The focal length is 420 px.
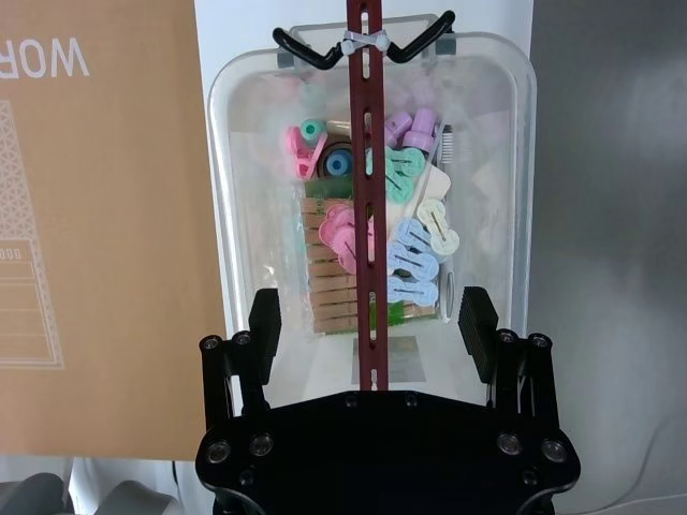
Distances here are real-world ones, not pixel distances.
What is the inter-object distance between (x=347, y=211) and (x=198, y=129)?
0.203m

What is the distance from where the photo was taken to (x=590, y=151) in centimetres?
93.7

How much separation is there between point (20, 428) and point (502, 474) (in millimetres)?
684

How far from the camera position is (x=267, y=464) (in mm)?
104

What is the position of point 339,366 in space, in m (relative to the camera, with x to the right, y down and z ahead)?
(-0.001, 0.100, 0.388)

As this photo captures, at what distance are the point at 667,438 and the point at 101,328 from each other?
1.289m

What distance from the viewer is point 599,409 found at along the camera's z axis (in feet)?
3.476

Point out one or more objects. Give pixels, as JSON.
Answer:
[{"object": "handle", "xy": [420, 41]}]

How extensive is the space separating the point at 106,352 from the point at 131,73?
332mm

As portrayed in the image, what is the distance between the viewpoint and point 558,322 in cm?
102.8

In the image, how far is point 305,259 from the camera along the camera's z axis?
1.357 ft

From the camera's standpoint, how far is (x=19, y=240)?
1.627 ft

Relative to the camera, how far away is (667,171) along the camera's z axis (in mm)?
928

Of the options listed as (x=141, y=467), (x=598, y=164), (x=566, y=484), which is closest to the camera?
(x=566, y=484)

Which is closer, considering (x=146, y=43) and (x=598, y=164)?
(x=146, y=43)

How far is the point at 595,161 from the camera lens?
94.1 cm

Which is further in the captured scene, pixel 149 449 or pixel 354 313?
pixel 149 449

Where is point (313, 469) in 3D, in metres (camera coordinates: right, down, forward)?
(-0.007, 0.052, 0.103)
